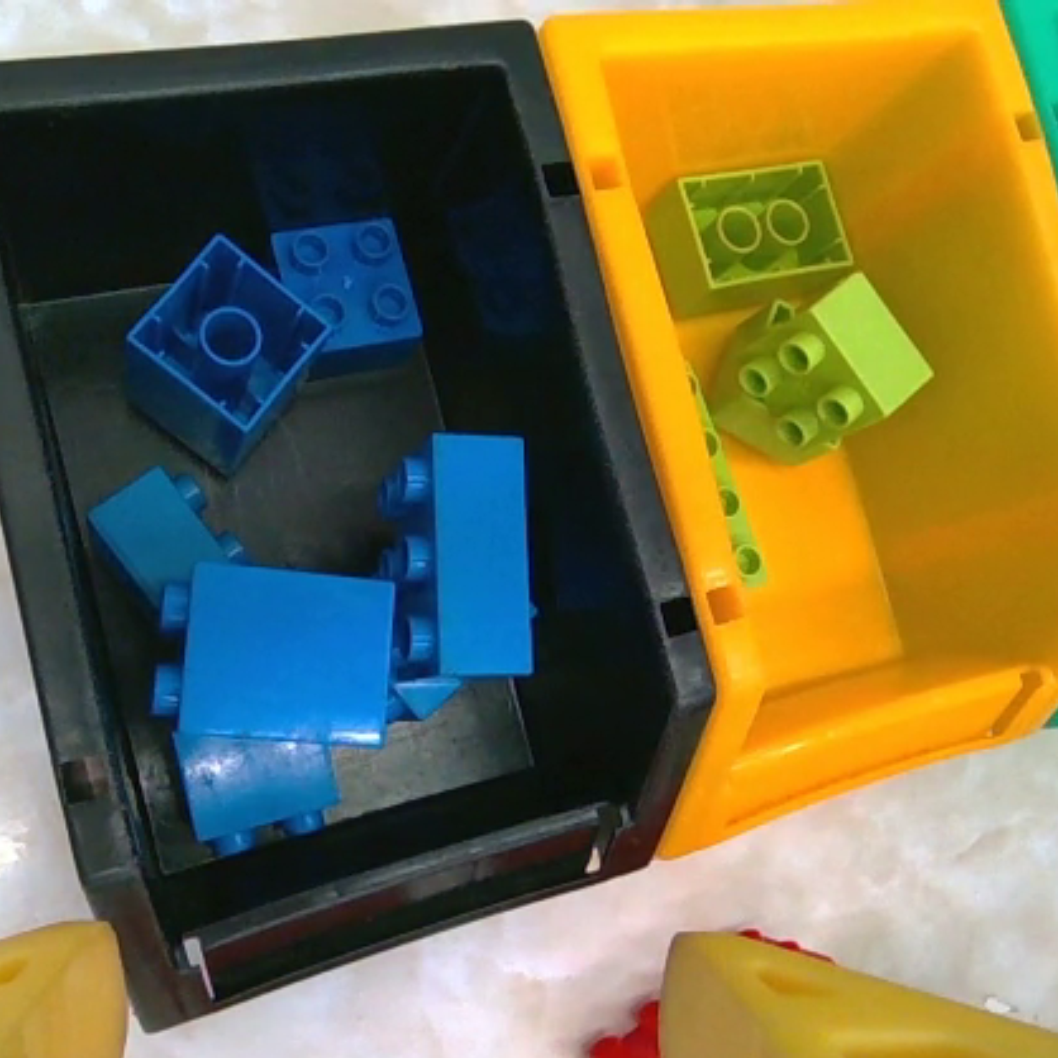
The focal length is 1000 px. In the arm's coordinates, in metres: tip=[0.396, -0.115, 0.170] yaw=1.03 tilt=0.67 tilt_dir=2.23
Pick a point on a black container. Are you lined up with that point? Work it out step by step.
Black container: at (79, 175)
Spot straight below the gripper: (231, 866)
Gap right in the image ≈ -0.038 m
Gap up in the image ≈ 0.135 m
Image right, in the arm's axes = (cos(yaw), sin(yaw)) = (cos(1.03), sin(1.03)) = (0.515, 0.857)
Image up, in the arm's axes = (-sin(yaw), cos(yaw)) = (-0.857, 0.515)
Move = gap right × image right + gap up × image up = -0.038 × (0.515, 0.857) + 0.135 × (-0.857, 0.515) = (-0.135, 0.037) m
Goal = tip + move = (0.396, -0.115) + (-0.135, 0.037) = (0.261, -0.078) m
Length of the move = √((-0.135)² + 0.037²) = 0.140 m
Lined up (within 0.02 m)? 0.140 ≥ 0.02, so no
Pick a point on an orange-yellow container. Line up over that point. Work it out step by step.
Orange-yellow container: at (963, 555)
Spot straight below the gripper: (231, 866)
Gap right in the image ≈ 0.191 m
Gap up in the image ≈ 0.078 m
Image right, in the arm's axes = (cos(yaw), sin(yaw)) = (cos(1.03), sin(1.03)) = (0.515, 0.857)
Image up, in the arm's axes = (-sin(yaw), cos(yaw)) = (-0.857, 0.515)
Move = gap right × image right + gap up × image up = 0.191 × (0.515, 0.857) + 0.078 × (-0.857, 0.515) = (0.032, 0.204) m
Goal = tip + move = (0.396, -0.115) + (0.032, 0.204) = (0.428, 0.089) m
Length of the move = √(0.032² + 0.204²) = 0.206 m
Lined up to begin with (within 0.02 m)? 0.206 ≥ 0.02, so no
